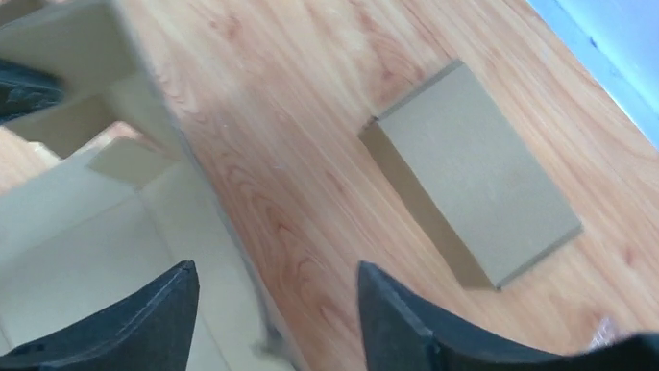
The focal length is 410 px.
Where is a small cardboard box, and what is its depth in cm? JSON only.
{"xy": [482, 198], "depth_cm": 34.4}
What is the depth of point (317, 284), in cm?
39.6
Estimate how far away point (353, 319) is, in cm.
39.4
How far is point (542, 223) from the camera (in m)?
0.341
